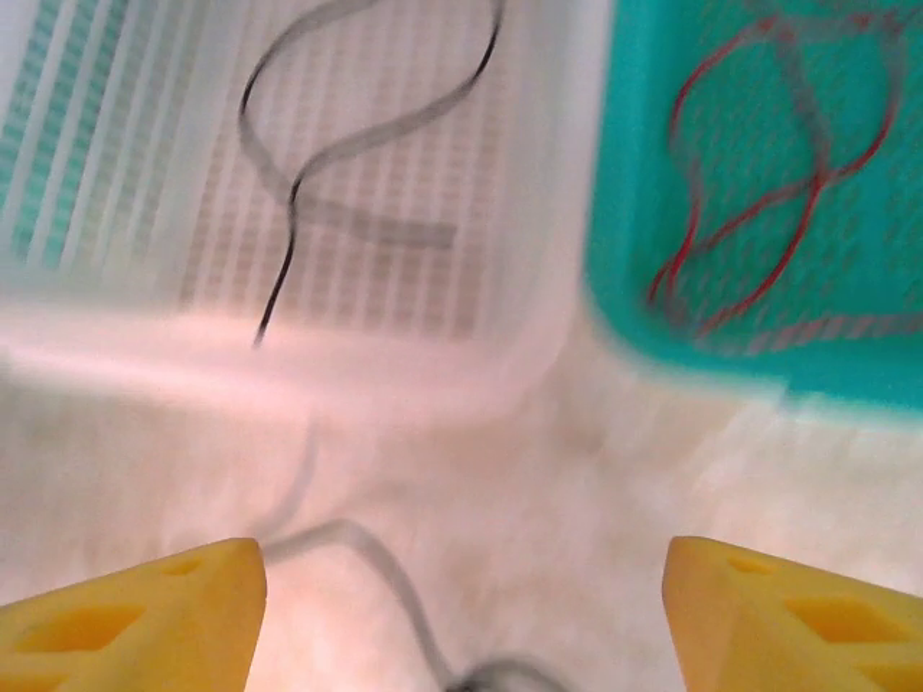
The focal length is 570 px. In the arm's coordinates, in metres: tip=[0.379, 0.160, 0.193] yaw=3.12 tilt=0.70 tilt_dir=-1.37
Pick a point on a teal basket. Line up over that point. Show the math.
Teal basket: at (857, 265)
Going straight down, the gripper lands at: (533, 514)
Offset right in the picture ≈ 0.155 m
Offset up in the picture ≈ 0.112 m
Picture right, in the arm's axes = (cos(yaw), sin(yaw)) = (cos(3.12), sin(3.12)) = (-1.000, 0.022)
Picture up, in the arm's axes = (-sin(yaw), cos(yaw)) = (-0.022, -1.000)
Move = offset right * picture right + offset up * picture up = 0.155 * (-1.000, 0.022) + 0.112 * (-0.022, -1.000) = (-0.157, -0.109) m
Goal = tip + move = (0.379, 0.160) + (-0.157, -0.109) = (0.222, 0.051) m
Length of the move = sqrt((-0.157)^2 + (-0.109)^2) = 0.191 m
Already lined up (within 0.02 m)? 0.191 >= 0.02, so no
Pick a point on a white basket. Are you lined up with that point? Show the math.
White basket: at (142, 229)
Going straight down, the gripper lands at: (533, 514)
Offset right in the picture ≈ -0.206 m
Offset up in the picture ≈ 0.150 m
Picture right, in the arm's axes = (cos(yaw), sin(yaw)) = (cos(3.12), sin(3.12)) = (-1.000, 0.022)
Picture up, in the arm's axes = (-sin(yaw), cos(yaw)) = (-0.022, -1.000)
Move = offset right * picture right + offset up * picture up = -0.206 * (-1.000, 0.022) + 0.150 * (-0.022, -1.000) = (0.203, -0.155) m
Goal = tip + move = (0.379, 0.160) + (0.203, -0.155) = (0.582, 0.005) m
Length of the move = sqrt(0.203^2 + (-0.155)^2) = 0.255 m
Lined up (within 0.02 m)? 0.255 >= 0.02, so no
